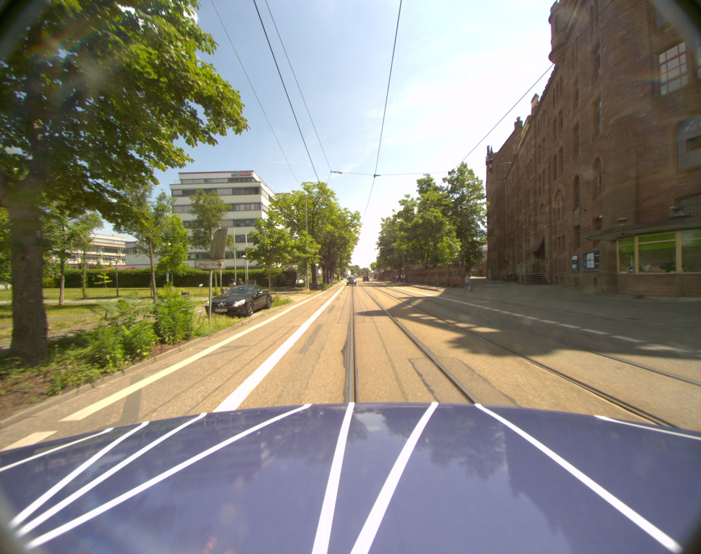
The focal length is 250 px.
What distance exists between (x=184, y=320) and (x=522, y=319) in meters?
10.8

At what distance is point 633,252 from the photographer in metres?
11.0

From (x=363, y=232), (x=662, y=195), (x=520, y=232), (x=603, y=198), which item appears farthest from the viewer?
(x=520, y=232)

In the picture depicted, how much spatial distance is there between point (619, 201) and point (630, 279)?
5533 mm

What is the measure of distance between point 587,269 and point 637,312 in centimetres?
991

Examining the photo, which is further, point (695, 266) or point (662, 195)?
point (662, 195)

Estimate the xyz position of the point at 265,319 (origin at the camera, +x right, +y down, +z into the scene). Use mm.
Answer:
(-3822, 1745, 10952)

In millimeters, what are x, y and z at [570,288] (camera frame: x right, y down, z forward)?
(17541, 671, 19784)

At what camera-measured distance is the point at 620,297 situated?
11.7 metres

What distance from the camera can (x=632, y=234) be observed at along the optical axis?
407 inches

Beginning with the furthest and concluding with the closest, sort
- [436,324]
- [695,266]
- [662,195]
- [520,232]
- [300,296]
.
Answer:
1. [520,232]
2. [300,296]
3. [662,195]
4. [695,266]
5. [436,324]

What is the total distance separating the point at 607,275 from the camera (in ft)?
45.6

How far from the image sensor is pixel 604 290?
14.1 m

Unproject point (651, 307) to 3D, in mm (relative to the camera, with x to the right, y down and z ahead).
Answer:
(11954, 1091, 9826)

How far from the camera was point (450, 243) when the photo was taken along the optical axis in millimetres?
30008

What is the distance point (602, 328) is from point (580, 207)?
15.9m

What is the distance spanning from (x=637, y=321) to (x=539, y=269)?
24282mm

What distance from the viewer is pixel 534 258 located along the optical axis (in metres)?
29.0

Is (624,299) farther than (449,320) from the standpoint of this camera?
Yes

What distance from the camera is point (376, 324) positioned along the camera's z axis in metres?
8.69

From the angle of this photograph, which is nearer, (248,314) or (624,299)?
(248,314)

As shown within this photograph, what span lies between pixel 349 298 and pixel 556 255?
67.9 ft

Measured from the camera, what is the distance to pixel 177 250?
34.3m
